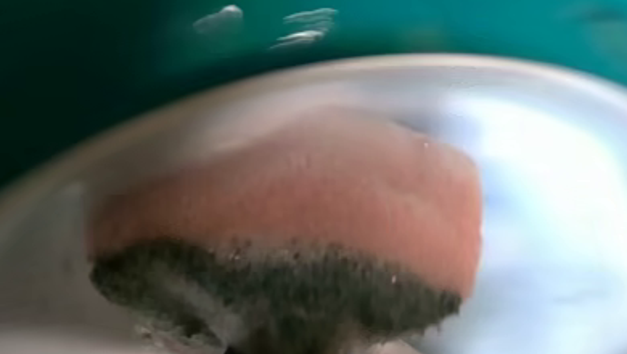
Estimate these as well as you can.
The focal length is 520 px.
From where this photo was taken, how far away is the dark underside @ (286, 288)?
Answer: 0.088 meters
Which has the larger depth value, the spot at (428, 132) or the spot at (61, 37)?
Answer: the spot at (428, 132)
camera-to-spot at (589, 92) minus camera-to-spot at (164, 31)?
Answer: 0.025 meters
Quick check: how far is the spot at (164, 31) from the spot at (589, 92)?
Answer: 0.078 meters
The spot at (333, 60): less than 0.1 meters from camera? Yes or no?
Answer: yes
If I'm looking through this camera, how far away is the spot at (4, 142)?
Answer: 0.077 meters
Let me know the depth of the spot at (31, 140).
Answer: 0.078 meters
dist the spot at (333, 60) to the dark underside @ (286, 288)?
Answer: 0.039 meters
